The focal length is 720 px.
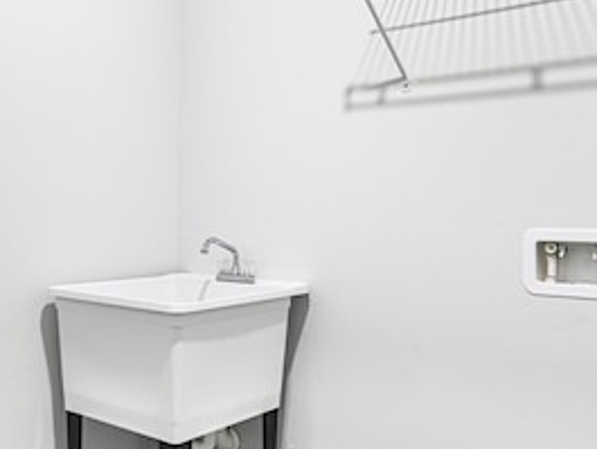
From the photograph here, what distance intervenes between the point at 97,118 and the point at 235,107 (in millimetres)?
439

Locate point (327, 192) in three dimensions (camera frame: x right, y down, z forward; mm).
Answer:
(78, -89, 2128)

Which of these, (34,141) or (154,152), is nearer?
(34,141)

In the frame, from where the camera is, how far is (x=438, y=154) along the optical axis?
193cm

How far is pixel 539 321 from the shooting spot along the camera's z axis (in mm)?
1764

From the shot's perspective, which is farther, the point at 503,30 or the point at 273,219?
the point at 273,219

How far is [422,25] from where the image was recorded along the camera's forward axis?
197 centimetres

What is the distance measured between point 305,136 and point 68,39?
2.51 ft

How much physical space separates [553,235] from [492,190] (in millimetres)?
187

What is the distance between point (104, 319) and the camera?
6.01 ft

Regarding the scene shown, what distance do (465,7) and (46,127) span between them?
1.19 meters

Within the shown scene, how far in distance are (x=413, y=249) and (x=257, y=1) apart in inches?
37.0

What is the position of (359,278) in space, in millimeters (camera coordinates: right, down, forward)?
(166, 156, 2061)

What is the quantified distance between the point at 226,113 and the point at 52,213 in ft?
2.14

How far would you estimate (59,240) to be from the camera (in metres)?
2.08

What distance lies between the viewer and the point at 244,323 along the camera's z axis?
1912 mm

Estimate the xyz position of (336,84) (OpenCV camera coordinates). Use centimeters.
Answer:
(10, -40, 211)

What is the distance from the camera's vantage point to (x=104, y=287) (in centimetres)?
207

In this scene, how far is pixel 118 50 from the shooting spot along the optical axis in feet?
7.46

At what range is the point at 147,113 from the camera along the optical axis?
2.37 m
